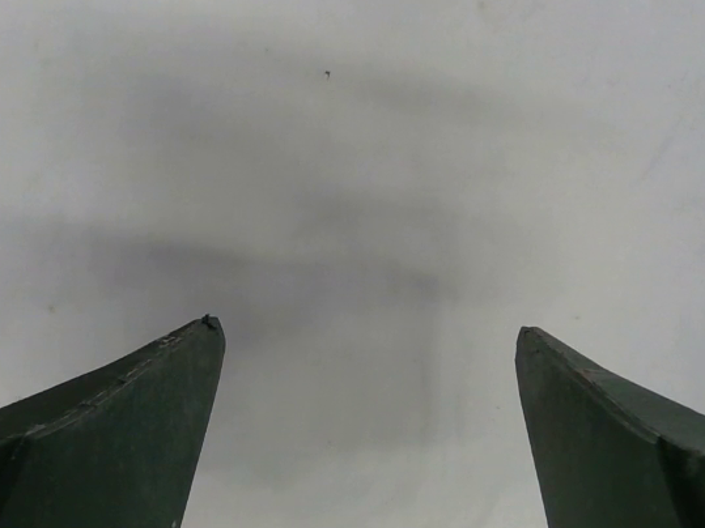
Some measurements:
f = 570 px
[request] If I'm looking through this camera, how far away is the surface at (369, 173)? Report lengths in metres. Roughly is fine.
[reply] It's 0.18 m away.
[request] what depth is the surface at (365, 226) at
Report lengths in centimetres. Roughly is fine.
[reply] I'd estimate 19 cm.
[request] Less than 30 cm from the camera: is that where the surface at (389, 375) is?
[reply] Yep.
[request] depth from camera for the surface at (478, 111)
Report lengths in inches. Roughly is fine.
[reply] Its depth is about 7 in.
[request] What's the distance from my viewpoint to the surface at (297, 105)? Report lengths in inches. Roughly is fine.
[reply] It's 7 in away.
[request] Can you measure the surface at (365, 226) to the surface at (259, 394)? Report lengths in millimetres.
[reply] I get 67 mm.
